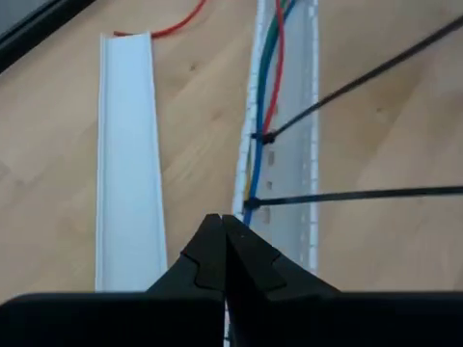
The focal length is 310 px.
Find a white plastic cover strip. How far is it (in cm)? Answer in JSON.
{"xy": [131, 251], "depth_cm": 23.2}
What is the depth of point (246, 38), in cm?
31.9
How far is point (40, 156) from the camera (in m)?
0.27
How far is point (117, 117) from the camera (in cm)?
28.5
